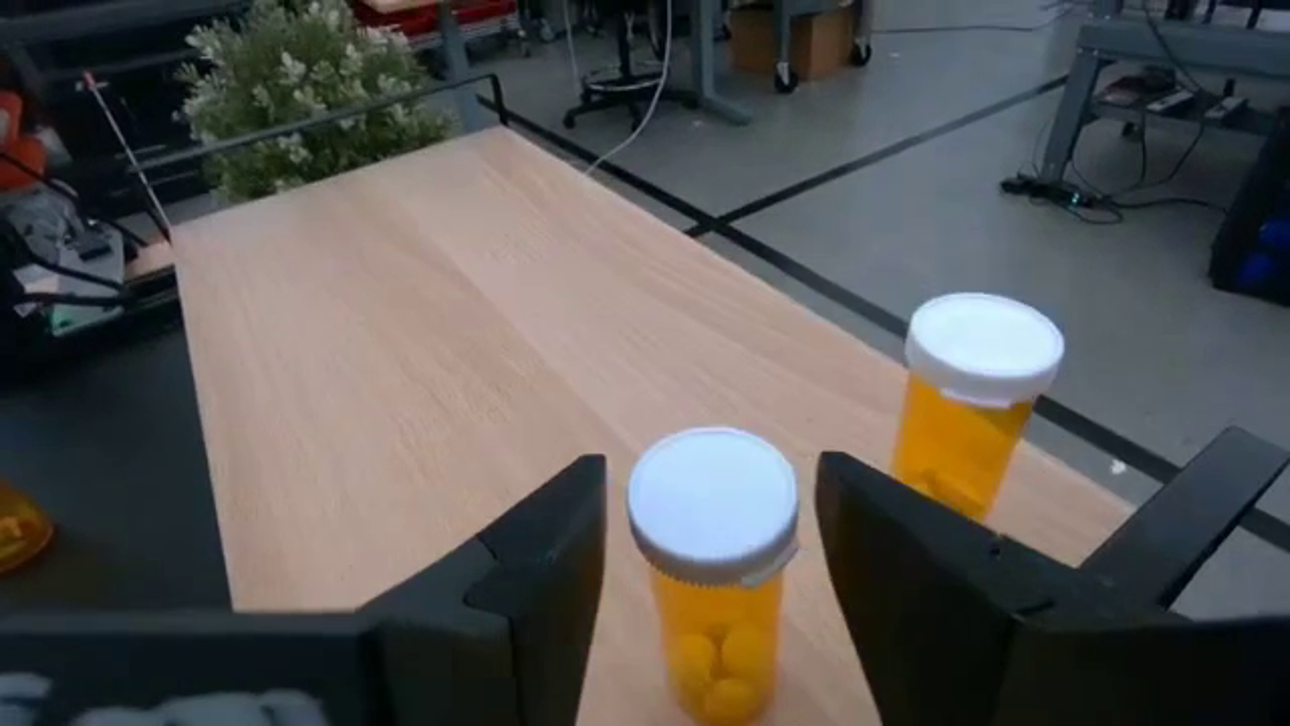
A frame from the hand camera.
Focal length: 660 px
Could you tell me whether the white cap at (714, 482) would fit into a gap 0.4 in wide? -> No.
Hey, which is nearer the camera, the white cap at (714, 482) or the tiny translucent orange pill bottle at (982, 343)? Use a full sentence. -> Checking the white cap at (714, 482) against the tiny translucent orange pill bottle at (982, 343), the one with less depth is the white cap.
